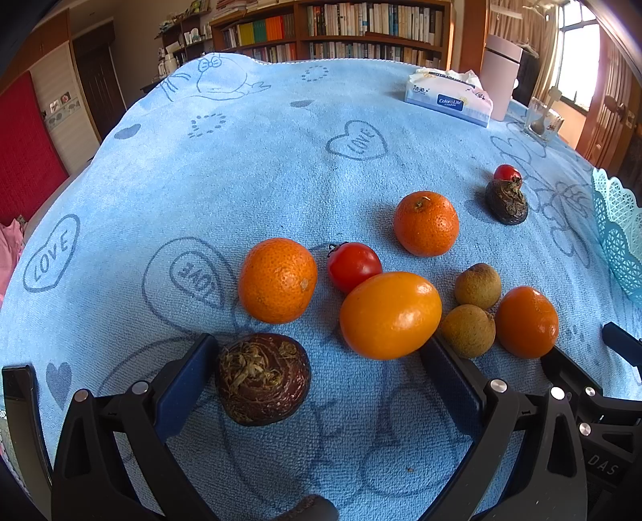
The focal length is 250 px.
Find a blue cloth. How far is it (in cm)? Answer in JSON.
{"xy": [239, 152], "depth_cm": 20.7}
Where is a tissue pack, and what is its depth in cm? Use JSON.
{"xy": [451, 93], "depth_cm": 23.8}
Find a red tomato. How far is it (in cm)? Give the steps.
Position in the image: (353, 263)
Opposite edges: (329, 275), (371, 249)
Apparent span = sqrt((371 - 329)^2 + (275 - 249)^2) = 49 px
Actual span: about 2.3 cm
Distance = focal length * actual span / apparent span = 250 * 2.3 / 49 = 11.7 cm
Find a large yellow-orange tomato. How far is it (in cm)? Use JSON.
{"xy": [391, 314], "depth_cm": 8.5}
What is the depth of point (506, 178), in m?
0.160
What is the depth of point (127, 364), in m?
0.096
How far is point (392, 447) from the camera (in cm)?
7.8
